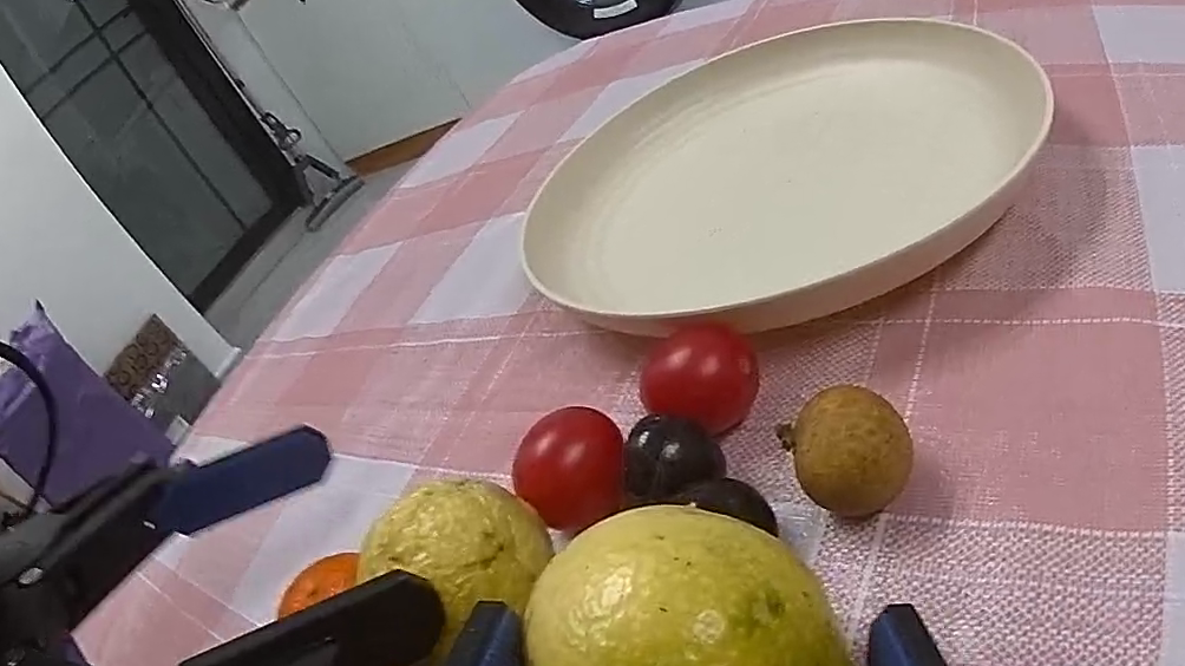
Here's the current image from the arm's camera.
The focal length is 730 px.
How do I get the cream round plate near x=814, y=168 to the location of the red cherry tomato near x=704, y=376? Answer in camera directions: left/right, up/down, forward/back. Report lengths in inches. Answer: left by 1.7 inches, then down by 3.5 inches, then back by 3.2 inches
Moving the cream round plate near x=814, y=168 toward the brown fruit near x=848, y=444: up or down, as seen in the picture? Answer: down
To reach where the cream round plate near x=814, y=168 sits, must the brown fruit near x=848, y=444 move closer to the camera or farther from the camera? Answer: farther
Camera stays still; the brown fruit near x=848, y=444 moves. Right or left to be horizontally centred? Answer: left
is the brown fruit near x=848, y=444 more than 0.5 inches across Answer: yes
